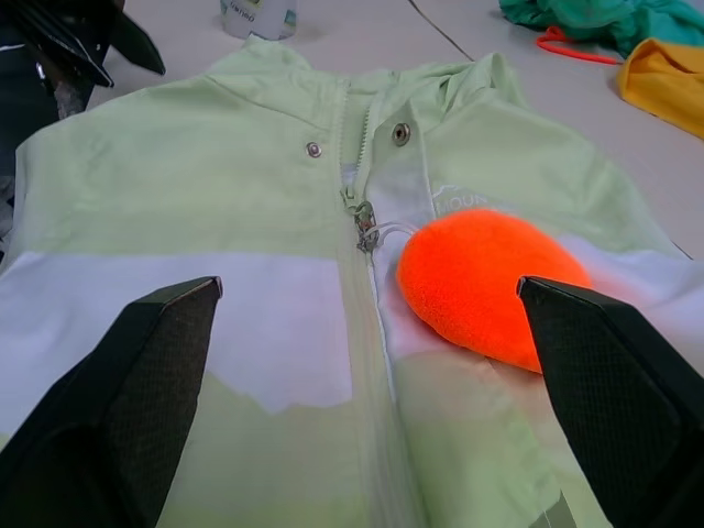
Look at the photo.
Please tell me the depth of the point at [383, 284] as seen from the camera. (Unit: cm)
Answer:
19.7
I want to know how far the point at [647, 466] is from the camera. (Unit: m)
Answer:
0.062
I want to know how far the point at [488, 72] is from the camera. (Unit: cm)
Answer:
32.7
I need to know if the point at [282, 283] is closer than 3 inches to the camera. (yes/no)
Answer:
no
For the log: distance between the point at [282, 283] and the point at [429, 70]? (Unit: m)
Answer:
0.236
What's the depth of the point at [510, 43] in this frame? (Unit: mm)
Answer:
526
